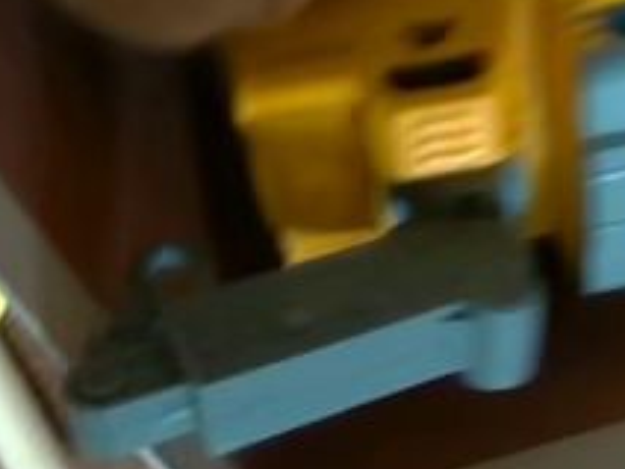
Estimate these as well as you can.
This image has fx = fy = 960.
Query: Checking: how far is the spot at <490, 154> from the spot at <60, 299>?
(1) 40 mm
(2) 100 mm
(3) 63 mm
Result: 3
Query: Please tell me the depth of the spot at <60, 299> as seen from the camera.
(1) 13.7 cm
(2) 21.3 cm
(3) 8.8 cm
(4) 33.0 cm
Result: 1
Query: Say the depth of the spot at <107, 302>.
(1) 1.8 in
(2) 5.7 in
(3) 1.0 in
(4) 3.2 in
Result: 2
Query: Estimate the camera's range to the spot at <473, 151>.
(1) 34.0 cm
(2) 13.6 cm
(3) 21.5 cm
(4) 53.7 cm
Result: 2
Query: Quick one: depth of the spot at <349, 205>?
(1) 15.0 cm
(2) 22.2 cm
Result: 1
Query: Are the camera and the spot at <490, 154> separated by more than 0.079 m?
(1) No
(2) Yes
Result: 2
